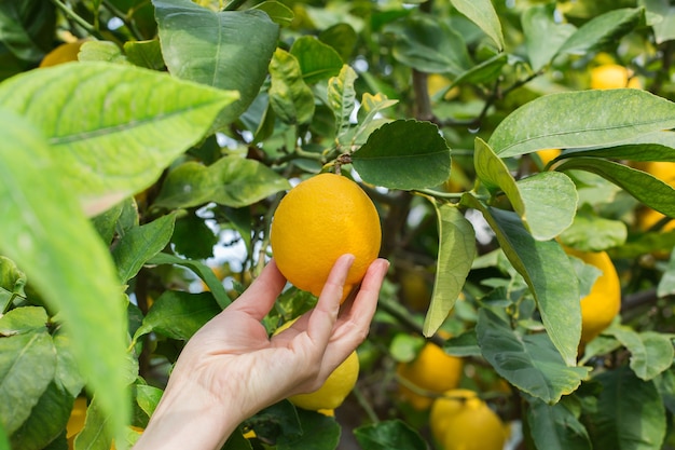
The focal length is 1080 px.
Tell me the distance from the viewpoint to the large green leaf near (x=541, y=276). Answer in centimetres. Return JSON. Answer: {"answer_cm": 72.7}
is the camera less than 100 centimeters away from the surface at (x=639, y=180)
Return JSON. Answer: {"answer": true}
Compare the surface at (x=13, y=365) with the surface at (x=156, y=128): which one is closer to the camera? Return JSON. Answer: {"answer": "surface at (x=156, y=128)"}
